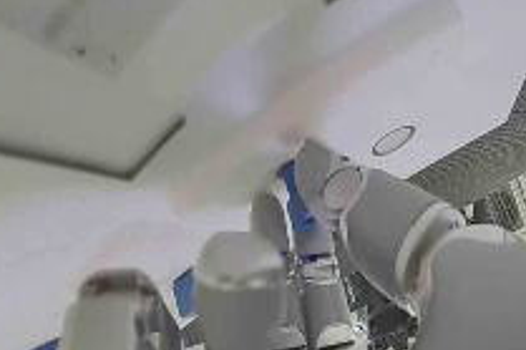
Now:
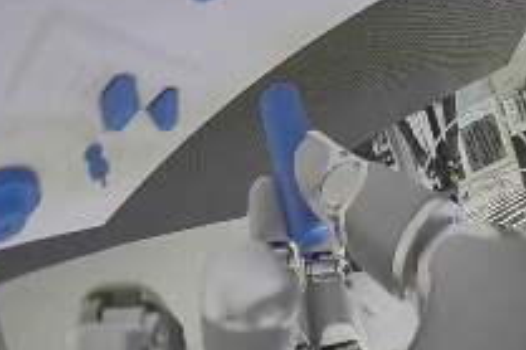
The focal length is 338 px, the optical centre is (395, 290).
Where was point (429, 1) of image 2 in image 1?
[483, 143]
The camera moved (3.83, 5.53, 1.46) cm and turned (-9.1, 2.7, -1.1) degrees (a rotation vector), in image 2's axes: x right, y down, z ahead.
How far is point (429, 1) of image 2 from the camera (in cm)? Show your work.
Same point in image 1: (483, 143)
Lens distortion: too large to triangulate
Depth ≈ 25.6 cm
